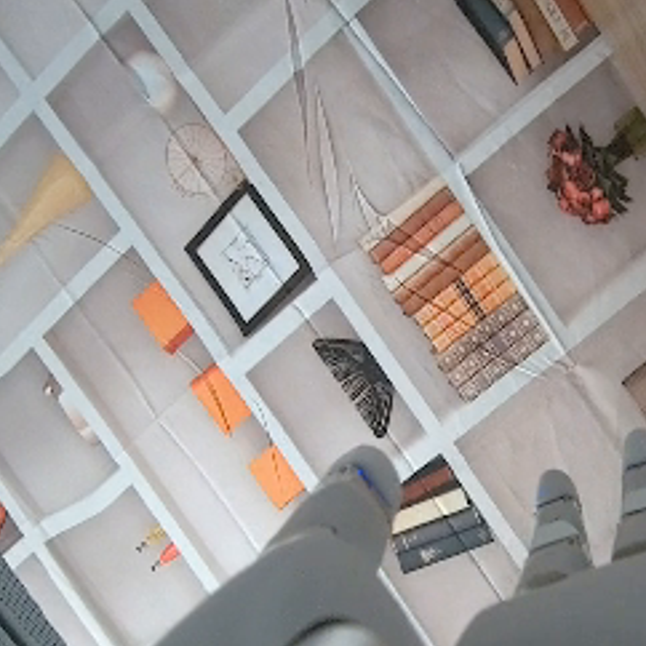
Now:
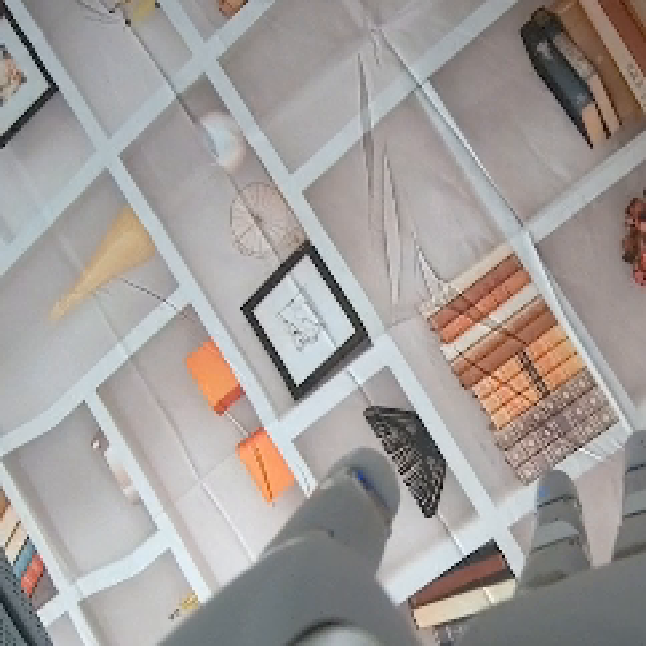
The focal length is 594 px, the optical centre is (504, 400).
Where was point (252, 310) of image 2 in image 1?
[196, 251]
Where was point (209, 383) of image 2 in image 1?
[158, 323]
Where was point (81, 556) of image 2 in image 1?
[43, 498]
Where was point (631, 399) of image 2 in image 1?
[560, 318]
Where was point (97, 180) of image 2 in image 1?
[24, 124]
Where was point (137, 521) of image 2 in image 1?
[97, 460]
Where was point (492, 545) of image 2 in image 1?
[440, 460]
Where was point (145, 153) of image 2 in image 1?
[72, 95]
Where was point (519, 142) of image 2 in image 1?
[446, 78]
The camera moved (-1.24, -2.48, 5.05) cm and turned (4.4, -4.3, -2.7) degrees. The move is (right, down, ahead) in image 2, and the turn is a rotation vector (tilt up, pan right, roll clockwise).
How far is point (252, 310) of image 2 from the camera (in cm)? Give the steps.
Same point in image 1: (196, 251)
Lens distortion: small, but non-square pixels can throw off triangulation
Depth ≈ 58.5 cm
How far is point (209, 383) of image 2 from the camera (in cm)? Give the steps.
Same point in image 1: (158, 323)
Lens distortion: small, but non-square pixels can throw off triangulation
Depth ≈ 59.7 cm
